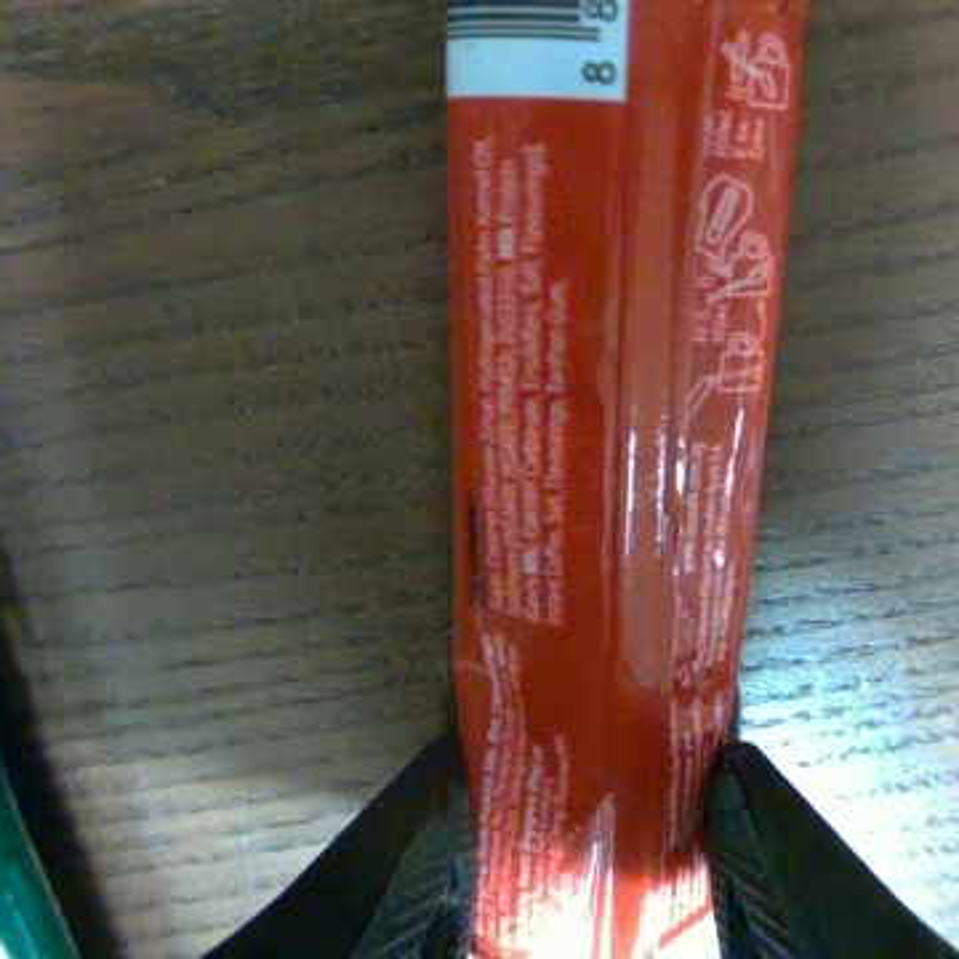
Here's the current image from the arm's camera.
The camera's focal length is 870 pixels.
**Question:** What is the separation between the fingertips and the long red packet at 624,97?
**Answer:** 70 mm

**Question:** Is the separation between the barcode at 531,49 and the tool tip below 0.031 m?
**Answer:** nope

